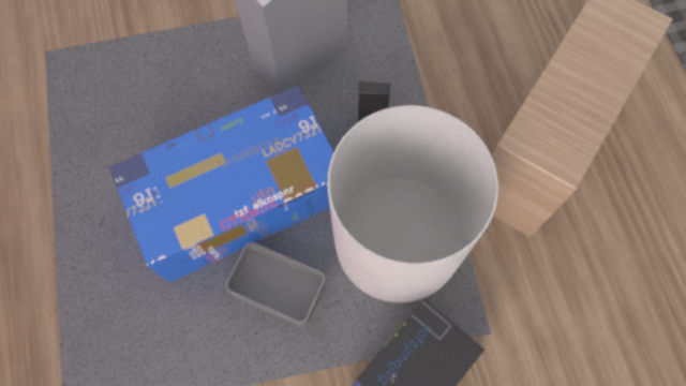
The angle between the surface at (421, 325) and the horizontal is 0°.
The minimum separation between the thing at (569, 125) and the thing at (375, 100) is 105 mm.
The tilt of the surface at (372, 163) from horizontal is 89°.
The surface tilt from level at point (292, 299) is 0°.
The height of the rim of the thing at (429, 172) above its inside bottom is 143 mm.
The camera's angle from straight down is 20°.
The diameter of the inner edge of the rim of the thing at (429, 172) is 117 mm.
